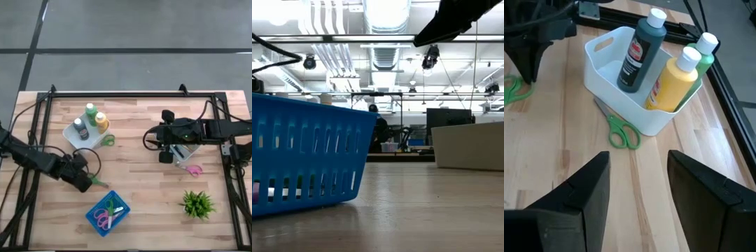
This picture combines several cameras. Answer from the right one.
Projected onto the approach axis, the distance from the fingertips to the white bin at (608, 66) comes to 403 mm.
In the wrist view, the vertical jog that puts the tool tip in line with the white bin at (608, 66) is 2 mm up.
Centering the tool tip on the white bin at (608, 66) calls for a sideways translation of 39 mm left.
